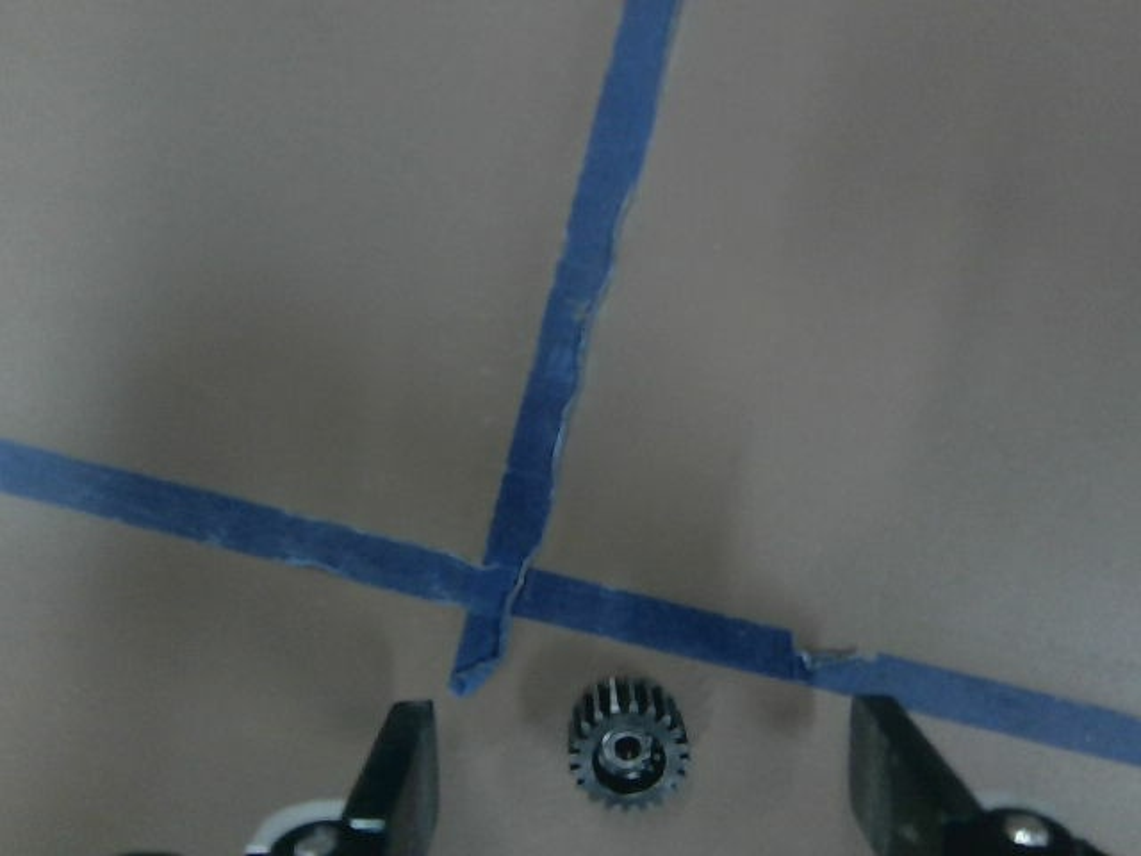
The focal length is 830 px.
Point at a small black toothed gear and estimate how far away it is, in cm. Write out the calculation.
Location: (628, 730)
Opposite edges: (629, 678), (629, 806)
Span in the image = 806 - 678 = 128 px
True span ≈ 2.3 cm
Depth = focal length · true span / span in the image = 830 · 2.3 / 128 = 14.9 cm
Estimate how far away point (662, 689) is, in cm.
15.6
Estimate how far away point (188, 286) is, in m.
0.144
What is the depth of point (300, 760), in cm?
16.0
